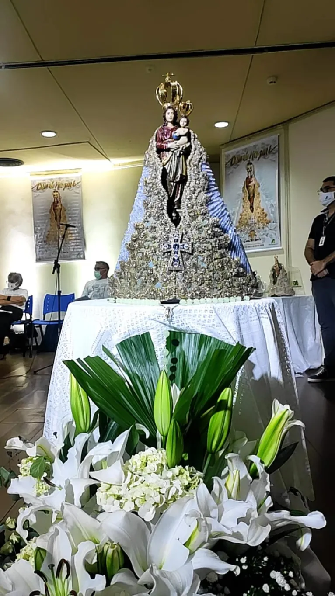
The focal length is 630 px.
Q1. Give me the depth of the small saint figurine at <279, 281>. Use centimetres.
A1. Close to 463.3 cm.

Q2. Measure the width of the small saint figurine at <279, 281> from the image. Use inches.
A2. 5.5 in

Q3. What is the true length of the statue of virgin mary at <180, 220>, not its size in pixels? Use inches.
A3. I make the statue of virgin mary at <180, 220> about 26.9 in.

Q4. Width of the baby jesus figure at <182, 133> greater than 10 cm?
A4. nope

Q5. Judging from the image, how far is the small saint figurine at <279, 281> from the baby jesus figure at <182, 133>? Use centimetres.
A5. Straight line: 282.0 cm.

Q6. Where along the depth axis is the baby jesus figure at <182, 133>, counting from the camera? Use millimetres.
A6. 1953 mm or so.

